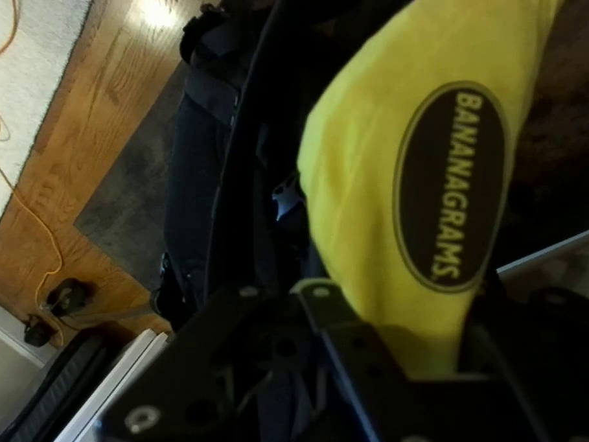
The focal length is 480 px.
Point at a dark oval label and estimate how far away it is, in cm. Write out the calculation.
Location: (453, 154)
Edge pixels: (445, 291), (454, 82)
Size in the image = √((454 - 445)² + (291 - 82)²) = 209 px
Actual size ≈ 5.0 cm
Distance from the camera = focal length · actual size / size in the image = 480 · 5.0 / 209 = 11.5 cm
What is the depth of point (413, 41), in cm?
11.4
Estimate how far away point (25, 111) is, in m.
1.859
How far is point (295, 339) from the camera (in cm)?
9.8
